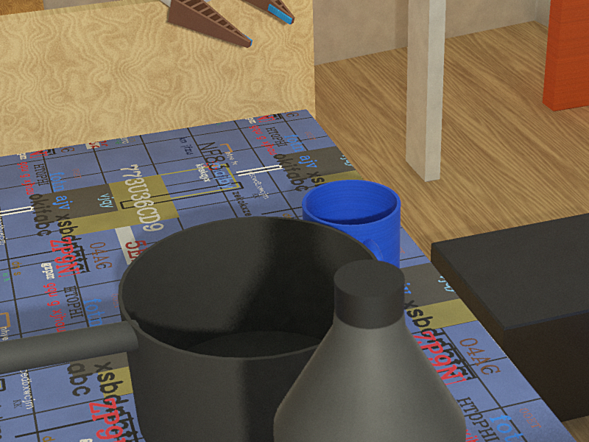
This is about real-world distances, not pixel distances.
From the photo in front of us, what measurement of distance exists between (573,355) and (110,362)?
1.306m

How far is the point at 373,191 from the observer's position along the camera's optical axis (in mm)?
1019

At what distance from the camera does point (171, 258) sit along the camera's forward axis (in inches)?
35.99

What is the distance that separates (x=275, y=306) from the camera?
0.969 metres

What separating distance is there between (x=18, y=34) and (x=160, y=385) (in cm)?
60.0

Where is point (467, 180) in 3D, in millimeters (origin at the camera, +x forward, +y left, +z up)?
(3026, -464, 108)

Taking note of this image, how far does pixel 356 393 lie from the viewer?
1.565 feet

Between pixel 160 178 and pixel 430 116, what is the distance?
176.7 centimetres

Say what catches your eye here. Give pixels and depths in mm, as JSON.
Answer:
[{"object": "pot", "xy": [216, 313], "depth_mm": 963}]

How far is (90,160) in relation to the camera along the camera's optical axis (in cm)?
130.0

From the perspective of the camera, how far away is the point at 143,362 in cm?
80.4

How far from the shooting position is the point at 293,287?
955mm

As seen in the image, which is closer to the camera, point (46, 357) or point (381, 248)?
point (46, 357)

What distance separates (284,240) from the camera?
3.071 feet

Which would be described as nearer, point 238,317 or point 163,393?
point 163,393

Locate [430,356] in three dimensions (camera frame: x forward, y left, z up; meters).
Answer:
(0.947, -0.114, -0.114)

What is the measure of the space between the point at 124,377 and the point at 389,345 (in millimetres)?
500

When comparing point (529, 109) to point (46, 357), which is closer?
point (46, 357)
